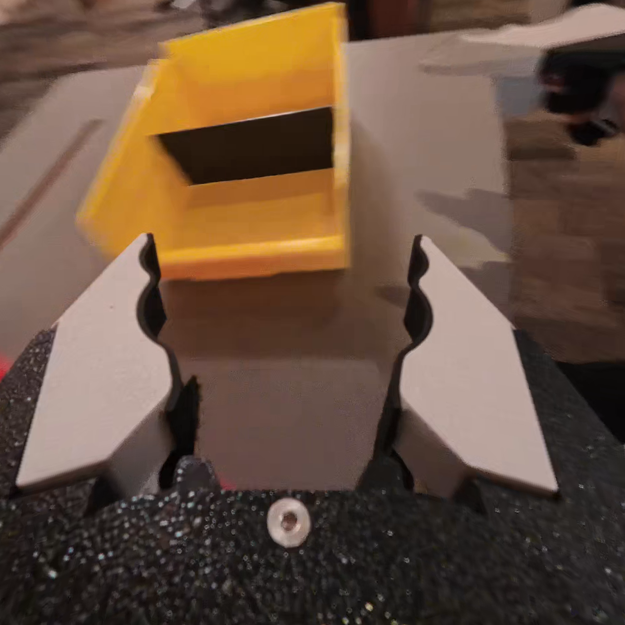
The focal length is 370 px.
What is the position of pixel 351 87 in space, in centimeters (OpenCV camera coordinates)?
(5.1, -30.0, 45.2)

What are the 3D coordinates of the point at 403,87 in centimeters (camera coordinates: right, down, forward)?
(11.2, -28.4, 43.3)

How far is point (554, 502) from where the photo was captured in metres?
0.063

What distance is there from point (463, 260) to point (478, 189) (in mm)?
84

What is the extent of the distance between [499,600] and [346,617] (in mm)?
18

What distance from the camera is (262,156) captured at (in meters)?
0.377

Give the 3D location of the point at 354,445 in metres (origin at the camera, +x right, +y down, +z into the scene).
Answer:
(0.028, 0.088, 0.270)

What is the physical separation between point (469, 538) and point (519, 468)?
0.73 inches

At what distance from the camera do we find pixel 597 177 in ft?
3.601

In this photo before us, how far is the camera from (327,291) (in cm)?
32.6

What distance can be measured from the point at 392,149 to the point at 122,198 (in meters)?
0.283

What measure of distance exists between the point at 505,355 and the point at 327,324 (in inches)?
9.03

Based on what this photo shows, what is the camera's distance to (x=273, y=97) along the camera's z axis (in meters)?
0.433

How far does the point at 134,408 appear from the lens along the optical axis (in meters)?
0.069

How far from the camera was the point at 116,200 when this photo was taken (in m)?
0.303

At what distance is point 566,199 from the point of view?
1.084 meters

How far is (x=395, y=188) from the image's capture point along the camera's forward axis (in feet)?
1.196
